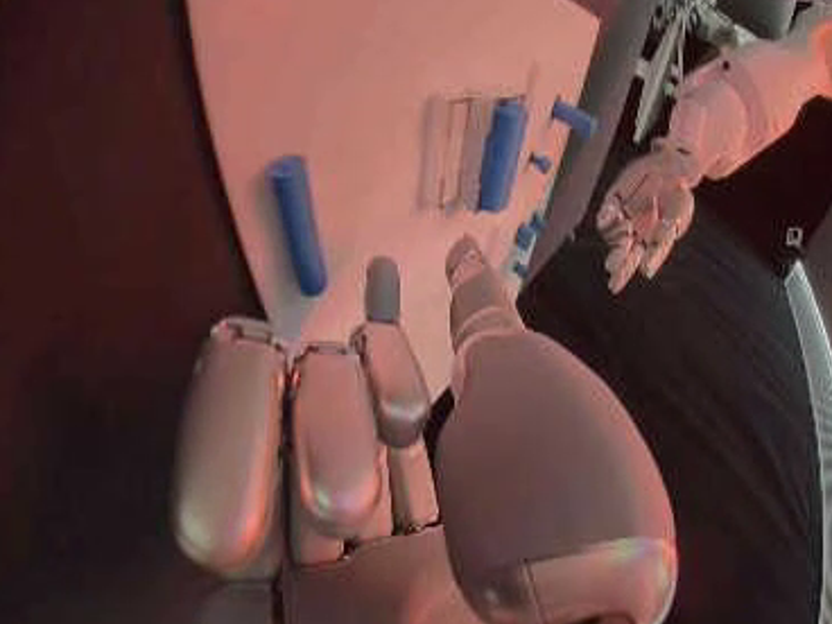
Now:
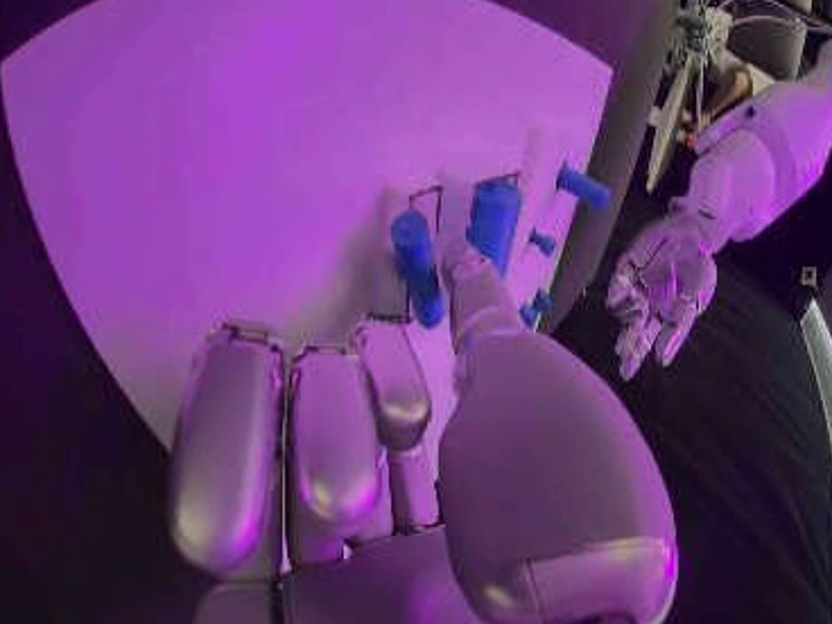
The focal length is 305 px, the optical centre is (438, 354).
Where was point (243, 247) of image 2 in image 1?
[332, 123]
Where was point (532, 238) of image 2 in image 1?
[531, 159]
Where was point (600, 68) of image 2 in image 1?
[589, 20]
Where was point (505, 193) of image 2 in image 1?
[514, 107]
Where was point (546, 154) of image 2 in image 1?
[542, 88]
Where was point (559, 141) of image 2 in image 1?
[553, 78]
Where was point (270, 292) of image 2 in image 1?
[345, 163]
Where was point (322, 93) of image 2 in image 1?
[393, 20]
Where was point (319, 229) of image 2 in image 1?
[383, 120]
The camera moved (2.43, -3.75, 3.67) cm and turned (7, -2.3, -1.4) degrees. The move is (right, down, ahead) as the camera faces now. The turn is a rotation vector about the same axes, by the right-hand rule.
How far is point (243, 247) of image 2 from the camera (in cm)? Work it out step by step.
Same point in image 1: (332, 123)
Lens distortion: too large to triangulate
Depth ≈ 8.3 cm
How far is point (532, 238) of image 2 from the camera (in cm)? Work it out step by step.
Same point in image 1: (531, 159)
Lens distortion: too large to triangulate
Depth ≈ 23.4 cm
